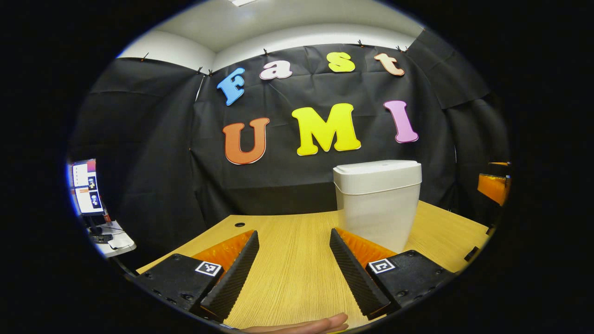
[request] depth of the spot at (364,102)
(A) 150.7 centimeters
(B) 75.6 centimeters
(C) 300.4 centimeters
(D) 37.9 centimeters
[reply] B
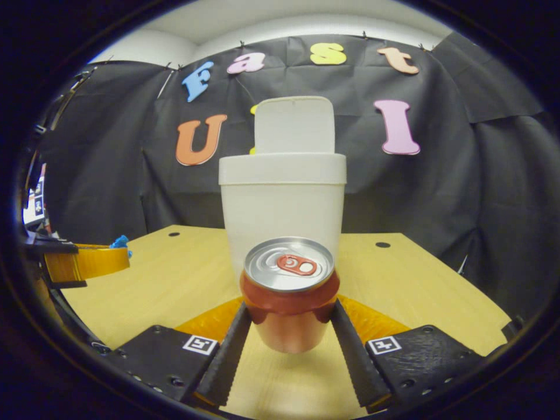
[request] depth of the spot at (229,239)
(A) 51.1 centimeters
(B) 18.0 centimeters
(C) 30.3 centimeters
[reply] C
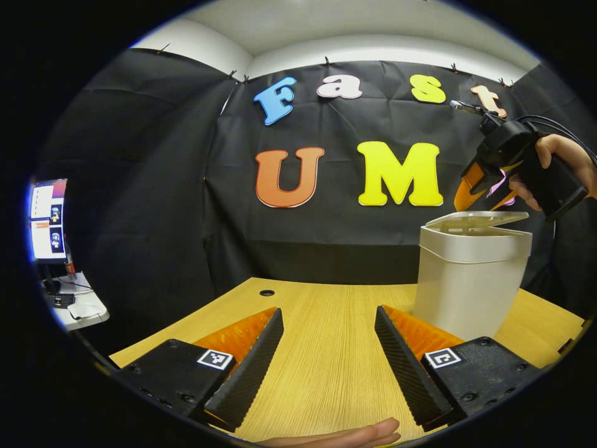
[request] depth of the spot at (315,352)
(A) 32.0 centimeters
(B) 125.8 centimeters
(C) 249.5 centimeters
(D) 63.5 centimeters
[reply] A
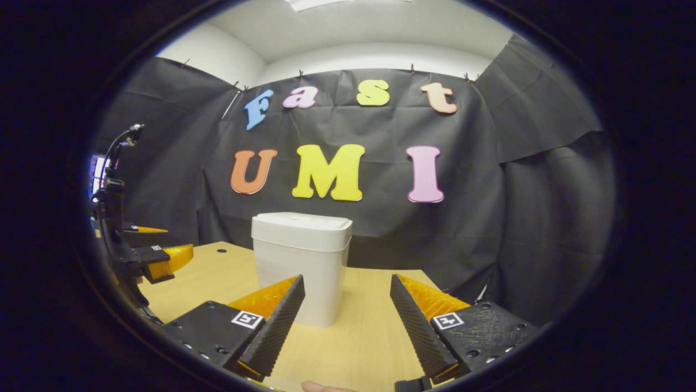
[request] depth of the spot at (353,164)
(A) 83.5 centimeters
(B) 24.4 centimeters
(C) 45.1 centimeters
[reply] A
